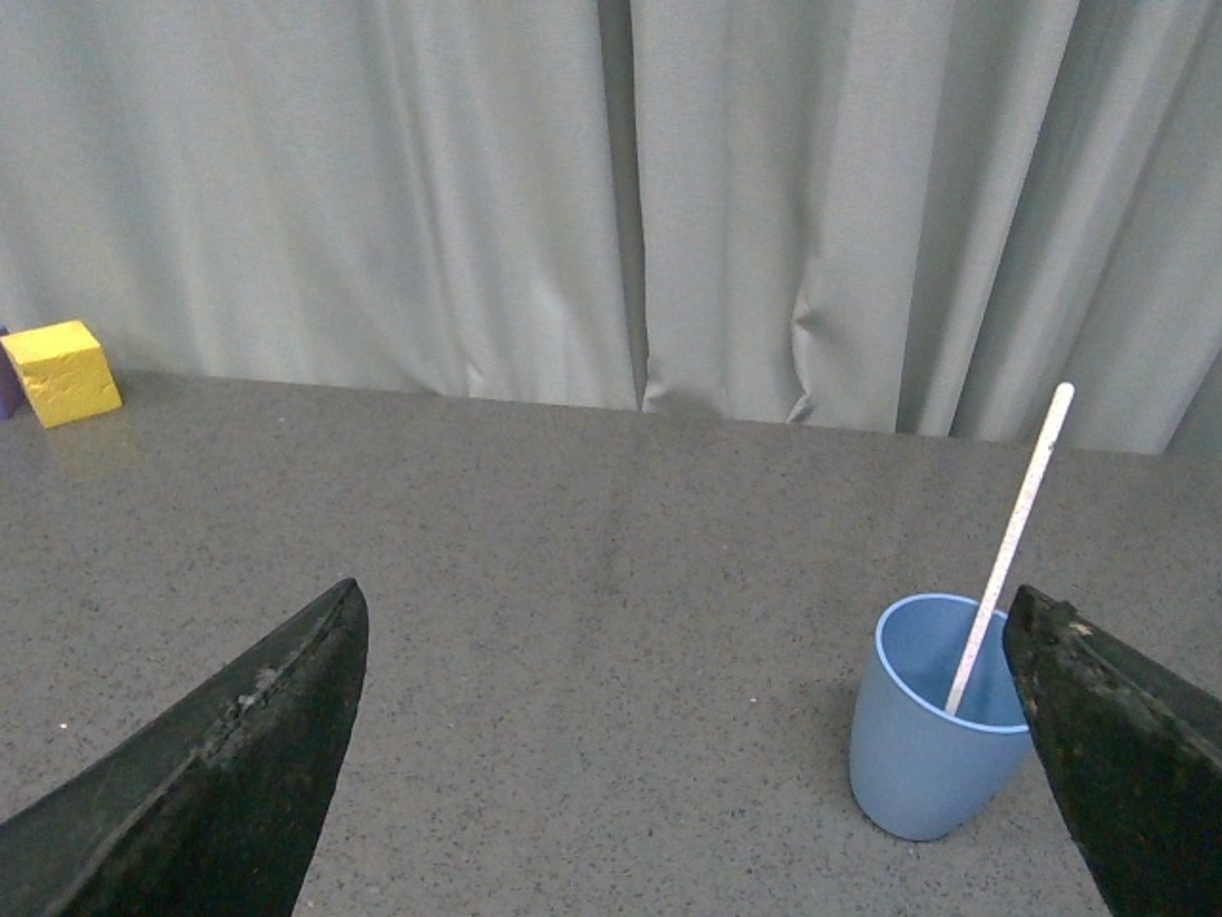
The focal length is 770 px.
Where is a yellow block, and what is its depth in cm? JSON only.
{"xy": [62, 373], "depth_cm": 61.5}
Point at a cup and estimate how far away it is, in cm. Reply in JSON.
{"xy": [930, 726], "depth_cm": 30.9}
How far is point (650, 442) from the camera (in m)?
0.68
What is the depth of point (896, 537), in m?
0.58
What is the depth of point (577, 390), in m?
0.70
